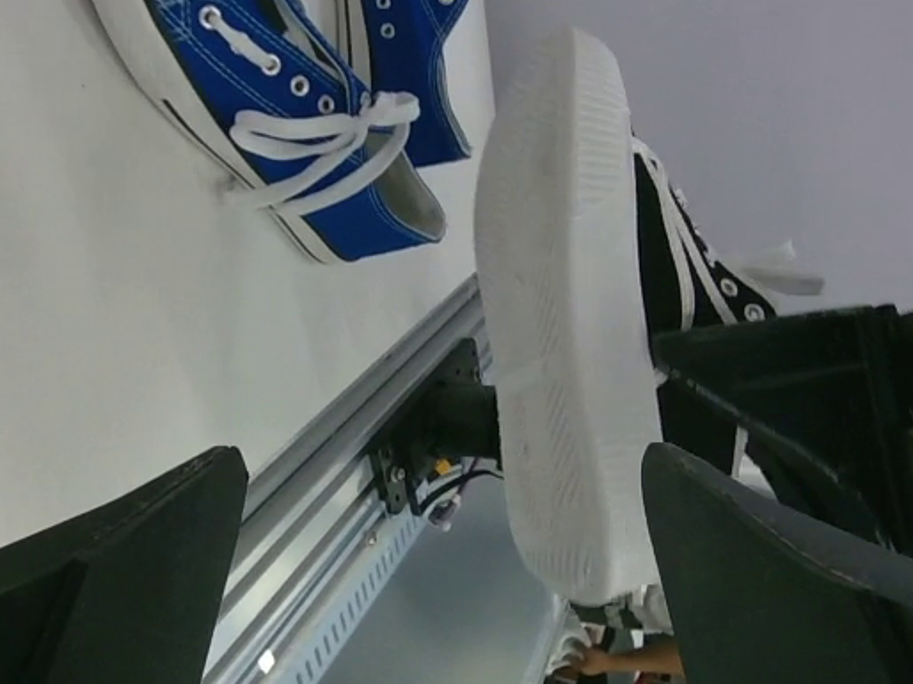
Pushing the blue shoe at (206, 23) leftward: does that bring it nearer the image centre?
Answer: No.
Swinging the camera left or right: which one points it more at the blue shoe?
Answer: Left.
